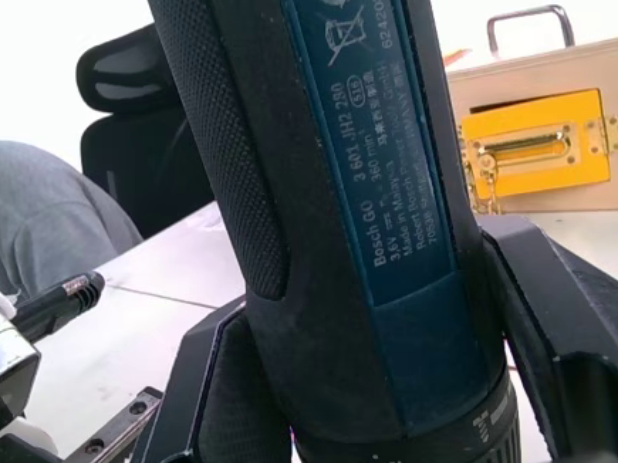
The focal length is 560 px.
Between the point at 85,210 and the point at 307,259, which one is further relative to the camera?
the point at 85,210

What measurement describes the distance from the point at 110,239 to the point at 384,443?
92.3cm

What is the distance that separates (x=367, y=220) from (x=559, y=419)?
3.0 cm

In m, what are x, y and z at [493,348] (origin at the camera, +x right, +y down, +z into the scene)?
(0.026, 0.016, 0.077)

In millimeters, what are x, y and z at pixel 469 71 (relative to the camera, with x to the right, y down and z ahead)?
(119, -117, 415)

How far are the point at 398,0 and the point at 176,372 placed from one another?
0.054m

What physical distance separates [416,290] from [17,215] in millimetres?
949

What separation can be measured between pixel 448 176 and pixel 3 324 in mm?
115

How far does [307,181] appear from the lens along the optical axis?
0.063 metres

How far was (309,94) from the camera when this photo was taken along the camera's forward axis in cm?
6.0

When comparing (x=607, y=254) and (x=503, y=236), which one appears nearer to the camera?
(x=503, y=236)

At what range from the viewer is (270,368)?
0.253 feet

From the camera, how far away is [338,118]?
6.2cm

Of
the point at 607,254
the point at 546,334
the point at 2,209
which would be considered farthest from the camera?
the point at 2,209

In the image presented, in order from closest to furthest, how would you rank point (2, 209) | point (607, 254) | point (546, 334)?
point (546, 334) < point (607, 254) < point (2, 209)

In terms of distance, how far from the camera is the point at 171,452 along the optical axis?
6.2cm

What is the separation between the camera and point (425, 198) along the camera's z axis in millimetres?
67

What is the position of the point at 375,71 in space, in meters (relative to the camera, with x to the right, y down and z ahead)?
(0.007, -0.018, 0.062)

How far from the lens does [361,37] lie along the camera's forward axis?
61 mm

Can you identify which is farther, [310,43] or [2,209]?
[2,209]

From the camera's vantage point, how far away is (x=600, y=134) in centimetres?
37.7

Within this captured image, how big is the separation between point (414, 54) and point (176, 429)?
5.1cm

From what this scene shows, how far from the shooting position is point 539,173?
15.82 inches
